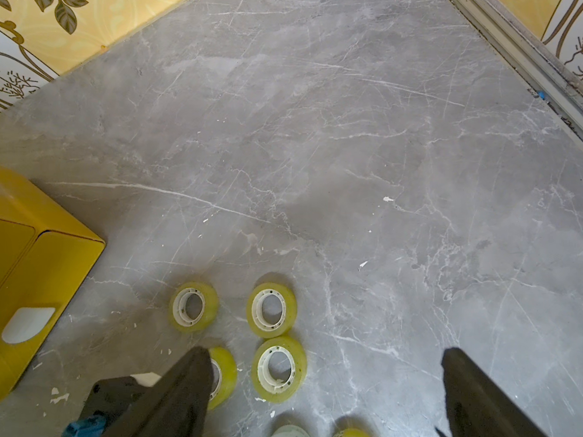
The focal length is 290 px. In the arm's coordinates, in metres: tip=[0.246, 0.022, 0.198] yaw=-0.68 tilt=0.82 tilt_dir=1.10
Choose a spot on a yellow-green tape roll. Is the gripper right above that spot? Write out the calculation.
Yellow-green tape roll: at (274, 388)
Going straight down, the gripper lands at: (365, 325)
Error right in the picture ≈ -0.081 m
Error up in the picture ≈ -0.050 m
Picture right, in the arm's axes = (cos(yaw), sin(yaw)) = (cos(-0.68), sin(-0.68)) = (0.778, -0.629)
Picture up, in the arm's axes = (-sin(yaw), cos(yaw)) = (0.629, 0.778)
Move = error right × picture right + error up × picture up = -0.081 × (0.778, -0.629) + (-0.050) × (0.629, 0.778) = (-0.094, 0.012) m
Goal = tip + move = (0.246, 0.022) + (-0.094, 0.012) = (0.152, 0.034) m
Length of the move = √((-0.094)² + 0.012²) = 0.095 m
Lined up (within 0.02 m)? 0.095 ≥ 0.02, so no
